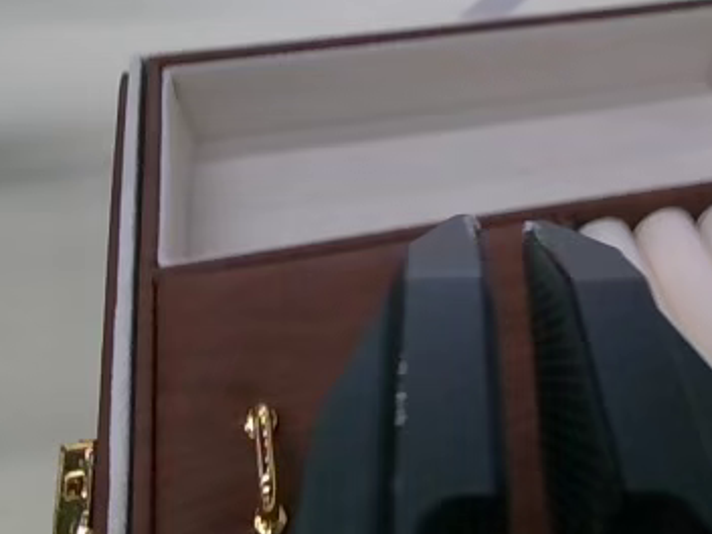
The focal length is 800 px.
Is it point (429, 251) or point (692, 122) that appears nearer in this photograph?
point (429, 251)

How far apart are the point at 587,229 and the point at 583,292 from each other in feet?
0.273

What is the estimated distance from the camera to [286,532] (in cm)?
11.9

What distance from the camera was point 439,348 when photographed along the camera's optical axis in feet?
0.225

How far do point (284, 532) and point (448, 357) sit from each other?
0.199ft

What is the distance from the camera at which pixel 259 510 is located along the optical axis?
11.9 cm

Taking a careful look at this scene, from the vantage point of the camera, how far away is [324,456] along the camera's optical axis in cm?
6.7

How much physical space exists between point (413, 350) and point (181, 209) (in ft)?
0.391

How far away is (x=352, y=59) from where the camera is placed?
19.0 cm

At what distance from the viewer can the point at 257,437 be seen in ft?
0.404

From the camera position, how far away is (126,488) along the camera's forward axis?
0.124 meters

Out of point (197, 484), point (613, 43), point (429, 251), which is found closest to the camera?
point (429, 251)

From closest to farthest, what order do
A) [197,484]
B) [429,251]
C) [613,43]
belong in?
[429,251] → [197,484] → [613,43]

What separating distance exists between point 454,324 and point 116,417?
0.248ft

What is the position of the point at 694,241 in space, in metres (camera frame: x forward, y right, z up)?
(0.153, 0.068, 0.005)

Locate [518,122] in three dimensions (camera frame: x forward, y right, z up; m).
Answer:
(0.209, 0.044, 0.039)

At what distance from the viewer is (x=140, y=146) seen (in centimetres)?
16.7

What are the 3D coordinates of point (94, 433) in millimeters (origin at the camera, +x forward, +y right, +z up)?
(192, -59, -38)

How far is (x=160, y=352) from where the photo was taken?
13.7 centimetres

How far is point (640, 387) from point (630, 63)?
0.521ft

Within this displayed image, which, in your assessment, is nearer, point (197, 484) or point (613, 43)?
point (197, 484)
